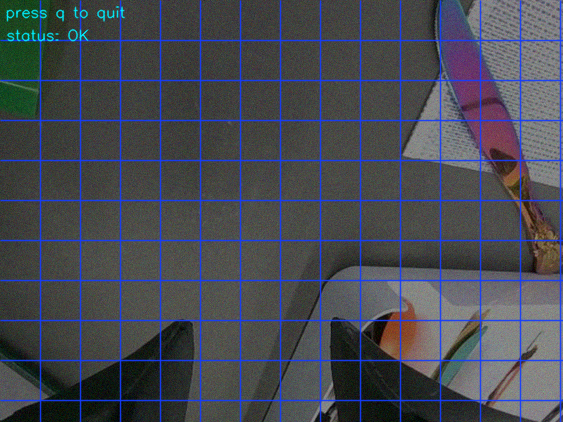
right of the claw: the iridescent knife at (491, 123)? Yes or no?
yes

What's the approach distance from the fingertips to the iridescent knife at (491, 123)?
10.9 centimeters

